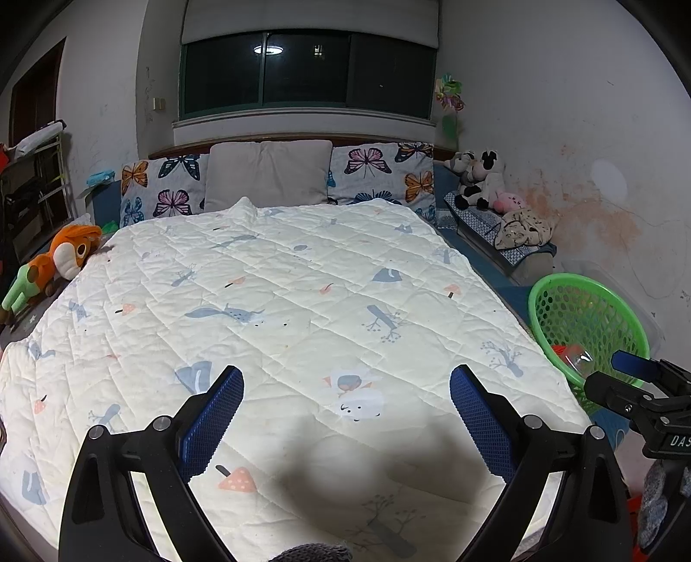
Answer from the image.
(1) From the camera, how far is the quilt at (x=281, y=303) (mm)?
Solution: approximately 317 millimeters
(2) Of point (x=166, y=285) and point (x=408, y=99), which has the smaller depth?
Solution: point (x=166, y=285)
(3) Estimate depth: point (x=274, y=306). Measure in mm.
Solution: approximately 313 millimeters
(4) How much distance separates the camera from point (x=428, y=192) (mm)?
Solution: approximately 1242 millimeters
(5) Find which of point (x=318, y=503) and point (x=288, y=187) lies farther from the camera.
Solution: point (x=288, y=187)
(6) Estimate depth: point (x=323, y=494). Measure in mm.
Solution: approximately 151 millimeters
